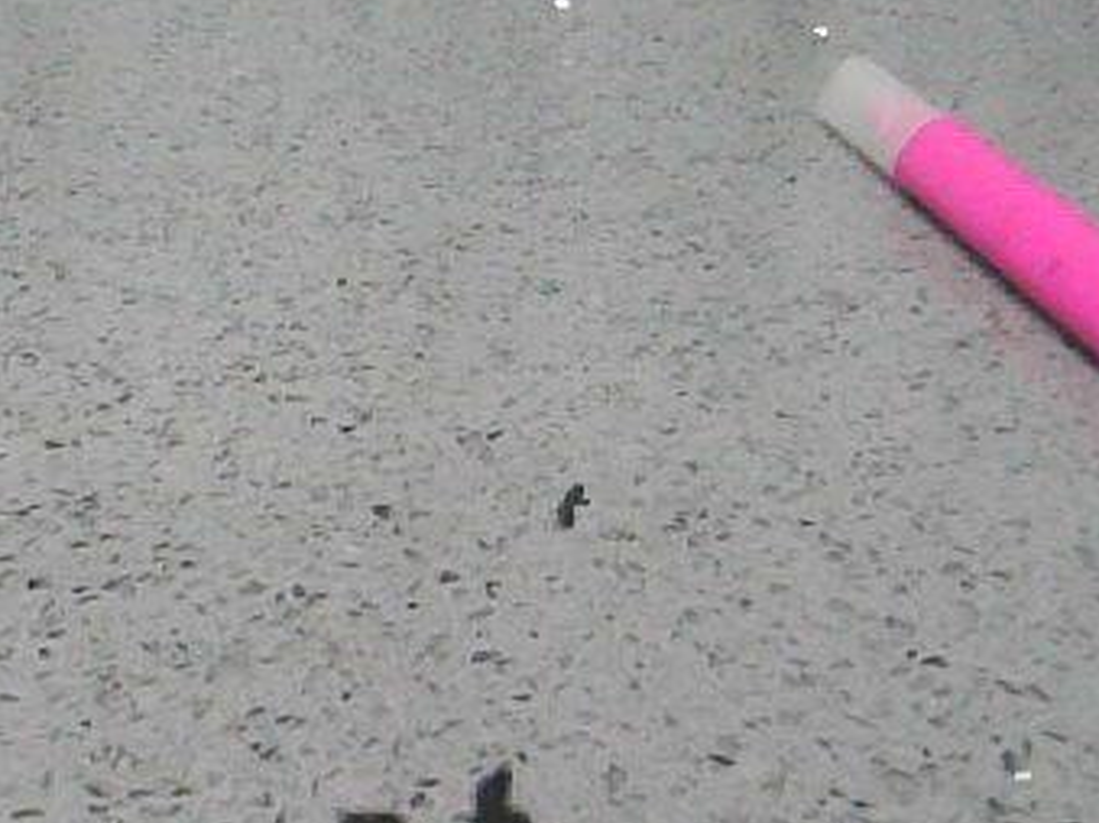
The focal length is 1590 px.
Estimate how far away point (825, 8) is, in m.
0.41
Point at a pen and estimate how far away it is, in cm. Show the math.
Location: (1051, 257)
Edge pixels: (1018, 290), (1081, 211)
Apparent span = sqrt((1081 - 1018)^2 + (290 - 211)^2) = 101 px
Physical span: about 1.6 cm
Distance = focal length * physical span / apparent span = 1590 * 1.6 / 101 = 25.2 cm
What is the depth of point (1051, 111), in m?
0.35
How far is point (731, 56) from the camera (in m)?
0.38
